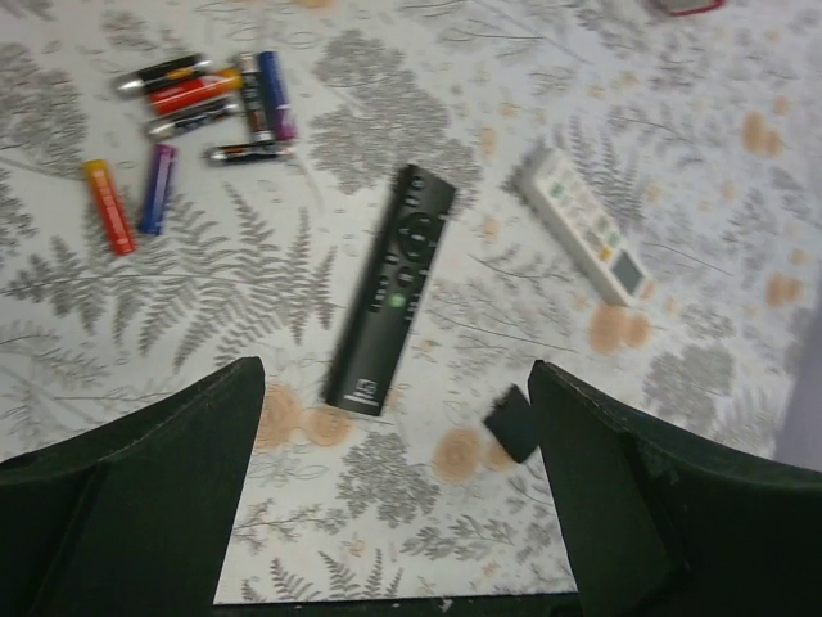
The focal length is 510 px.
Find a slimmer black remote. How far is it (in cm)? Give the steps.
Location: (391, 288)
Opposite edges: (348, 410), (431, 172)
Apparent size = sqrt((431 - 348)**2 + (410 - 172)**2) = 252 px
Physical size ~ 15.0 cm
Depth = focal length * physical size / apparent size = 510 * 15.0 / 252 = 30.4 cm
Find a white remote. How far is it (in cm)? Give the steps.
Location: (585, 226)
Opposite edges: (562, 245), (607, 211)
Apparent size = sqrt((607 - 562)**2 + (245 - 211)**2) = 56 px
Physical size ~ 4.1 cm
Depth = focal length * physical size / apparent size = 510 * 4.1 / 56 = 37.3 cm
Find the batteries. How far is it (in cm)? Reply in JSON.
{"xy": [192, 109], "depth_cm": 24.1}
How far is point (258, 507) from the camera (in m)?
0.294
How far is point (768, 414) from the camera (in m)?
0.591
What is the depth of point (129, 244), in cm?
23.4
